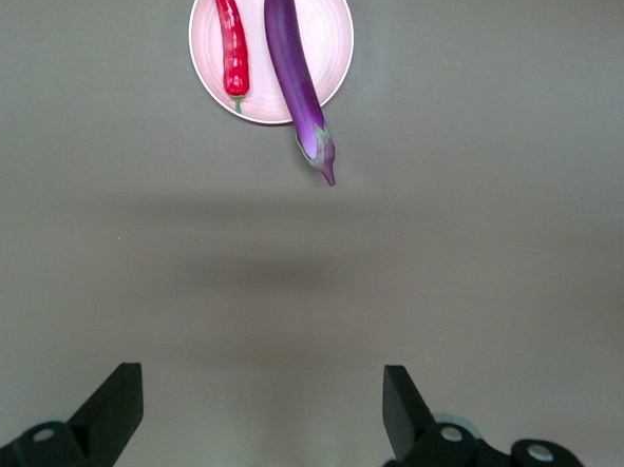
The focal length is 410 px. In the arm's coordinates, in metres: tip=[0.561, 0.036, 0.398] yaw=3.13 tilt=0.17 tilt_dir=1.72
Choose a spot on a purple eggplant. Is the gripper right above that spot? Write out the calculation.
Purple eggplant: at (314, 139)
Spot straight below the gripper: (274, 189)
Offset right in the image ≈ 0.048 m
Offset up in the image ≈ 0.069 m
Image right, in the arm's axes = (cos(yaw), sin(yaw)) = (cos(3.13), sin(3.13)) = (-1.000, 0.012)
Image up, in the arm's axes = (-sin(yaw), cos(yaw)) = (-0.012, -1.000)
Move = offset right × image right + offset up × image up = 0.048 × (-1.000, 0.012) + 0.069 × (-0.012, -1.000) = (-0.049, -0.068) m
New position = tip + move = (0.561, 0.036) + (-0.049, -0.068) = (0.512, -0.032) m
Distance to move = √((-0.049)² + (-0.068)²) = 0.084 m
Lined up (within 0.02 m)? 0.084 ≥ 0.02, so no
